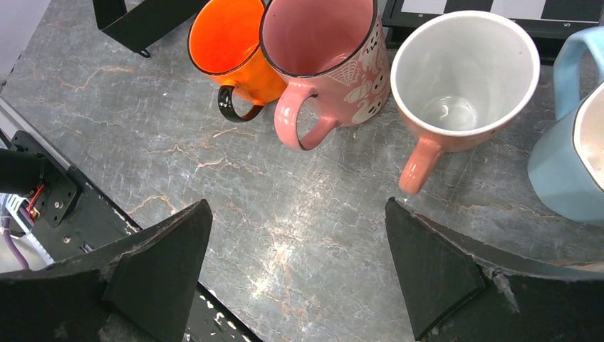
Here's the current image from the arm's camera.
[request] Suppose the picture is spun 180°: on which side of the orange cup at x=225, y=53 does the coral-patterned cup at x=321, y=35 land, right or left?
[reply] Left.
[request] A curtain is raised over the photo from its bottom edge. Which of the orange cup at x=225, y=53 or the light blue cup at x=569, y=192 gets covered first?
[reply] The light blue cup.
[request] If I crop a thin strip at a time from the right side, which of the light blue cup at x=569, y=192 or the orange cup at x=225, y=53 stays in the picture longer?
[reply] The orange cup.
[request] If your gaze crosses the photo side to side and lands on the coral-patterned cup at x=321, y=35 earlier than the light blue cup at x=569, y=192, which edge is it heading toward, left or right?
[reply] Right.
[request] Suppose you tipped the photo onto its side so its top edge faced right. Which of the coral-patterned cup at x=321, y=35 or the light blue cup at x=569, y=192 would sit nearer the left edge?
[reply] The light blue cup.
